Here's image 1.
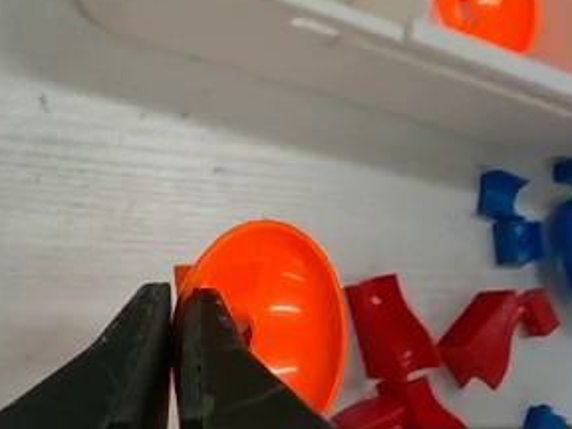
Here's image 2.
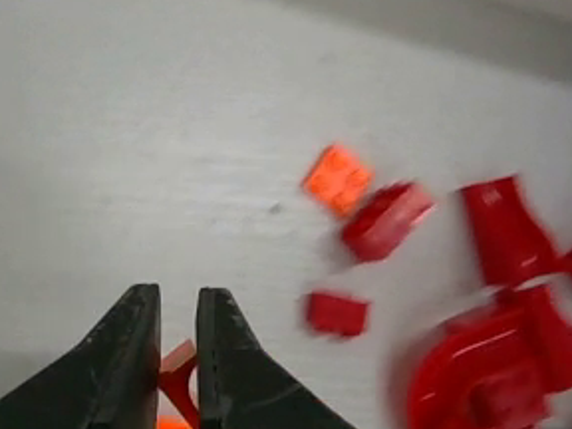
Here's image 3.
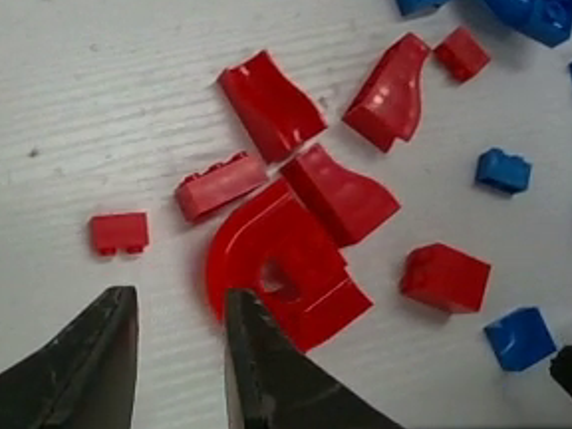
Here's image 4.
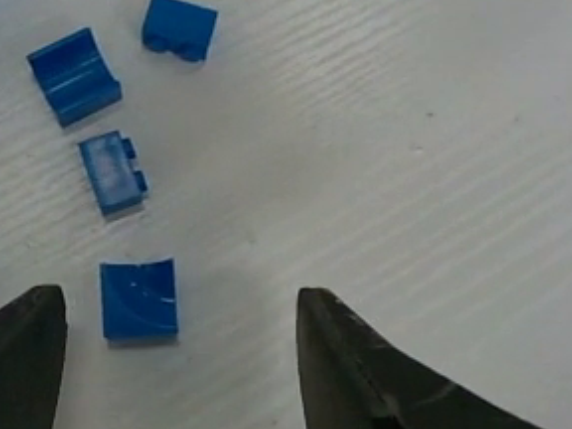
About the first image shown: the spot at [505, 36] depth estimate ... 28.5 cm.
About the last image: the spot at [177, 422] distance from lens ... 16.6 cm.
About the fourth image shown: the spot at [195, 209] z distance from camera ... 17.6 cm.
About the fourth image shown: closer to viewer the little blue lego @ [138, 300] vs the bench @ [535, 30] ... The little blue lego.
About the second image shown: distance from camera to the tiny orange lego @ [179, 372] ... 15.0 cm.
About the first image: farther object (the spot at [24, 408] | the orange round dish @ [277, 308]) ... The orange round dish @ [277, 308].
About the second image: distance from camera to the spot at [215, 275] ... 21.4 cm.
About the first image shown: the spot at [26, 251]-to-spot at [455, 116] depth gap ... 6.8 cm.
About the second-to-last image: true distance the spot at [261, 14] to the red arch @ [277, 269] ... 8.4 cm.
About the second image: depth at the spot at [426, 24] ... 25.0 cm.
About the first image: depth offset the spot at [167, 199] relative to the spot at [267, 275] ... 7.4 cm.
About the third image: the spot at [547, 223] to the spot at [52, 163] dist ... 16.7 cm.
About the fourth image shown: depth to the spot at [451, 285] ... 18.1 cm.
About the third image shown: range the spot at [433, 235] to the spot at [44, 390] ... 18.6 cm.
